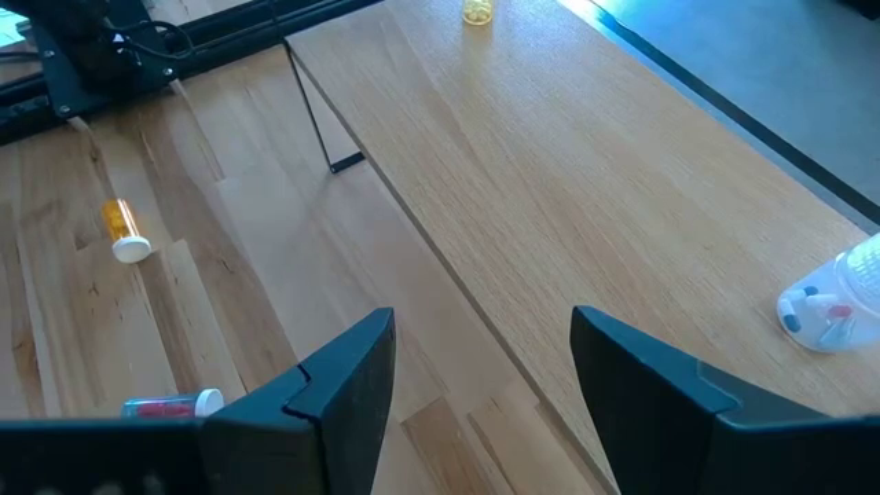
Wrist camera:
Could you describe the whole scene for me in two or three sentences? A dark two-fingered gripper hovers over a wooden surface with a raised wooden shelf or platform on the right. An orange bottle with a white cap and a clear container with reddish contents lie on the lower surface, while a clear container holding colourful pills and part of a yellowish container are on the raised one. Black metal equipment with cables is at the upper left, and a grey floor shows at the upper right.
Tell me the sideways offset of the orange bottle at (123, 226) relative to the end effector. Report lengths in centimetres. left: 29.9
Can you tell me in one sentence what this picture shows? Two dark gripper fingers reach over wooden surfaces where several small containers are scattered.
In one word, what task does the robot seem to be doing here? Sorting
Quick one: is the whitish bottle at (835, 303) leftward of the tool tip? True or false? False
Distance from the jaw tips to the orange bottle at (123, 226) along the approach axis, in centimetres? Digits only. 27.4
